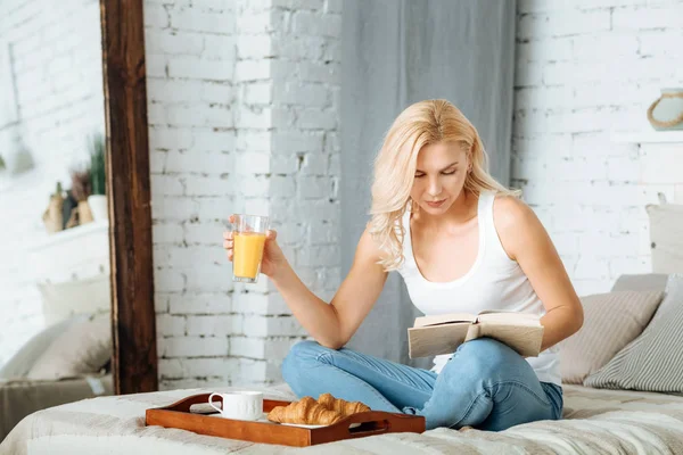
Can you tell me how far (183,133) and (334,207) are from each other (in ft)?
2.01

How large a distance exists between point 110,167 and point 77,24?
497mm

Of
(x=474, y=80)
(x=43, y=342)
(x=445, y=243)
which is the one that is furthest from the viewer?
(x=474, y=80)

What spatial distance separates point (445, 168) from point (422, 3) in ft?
5.17

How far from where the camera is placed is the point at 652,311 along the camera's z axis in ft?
9.39

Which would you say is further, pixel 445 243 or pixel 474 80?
pixel 474 80

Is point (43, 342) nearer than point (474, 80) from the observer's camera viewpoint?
Yes

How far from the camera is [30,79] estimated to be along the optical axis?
3264 millimetres

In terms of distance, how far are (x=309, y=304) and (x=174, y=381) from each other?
53.8 inches

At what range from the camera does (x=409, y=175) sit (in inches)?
89.7

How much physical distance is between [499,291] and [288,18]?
5.43 ft

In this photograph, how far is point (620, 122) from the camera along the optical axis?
12.5 feet

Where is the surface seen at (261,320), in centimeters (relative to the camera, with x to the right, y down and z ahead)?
(-29, 34, 360)

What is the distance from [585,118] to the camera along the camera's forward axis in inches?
154

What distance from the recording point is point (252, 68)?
3600 mm

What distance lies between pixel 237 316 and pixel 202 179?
528mm

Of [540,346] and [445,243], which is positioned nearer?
[540,346]

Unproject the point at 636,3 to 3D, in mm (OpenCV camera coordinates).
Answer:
(1130, -856, 3768)

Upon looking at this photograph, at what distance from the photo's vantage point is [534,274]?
2229 mm

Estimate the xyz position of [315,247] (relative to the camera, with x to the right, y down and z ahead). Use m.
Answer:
(-0.09, 0.07, 3.63)

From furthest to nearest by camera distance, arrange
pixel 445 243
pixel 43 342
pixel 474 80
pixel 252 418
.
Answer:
1. pixel 474 80
2. pixel 43 342
3. pixel 445 243
4. pixel 252 418

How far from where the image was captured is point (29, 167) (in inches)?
128

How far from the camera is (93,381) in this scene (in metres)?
3.39
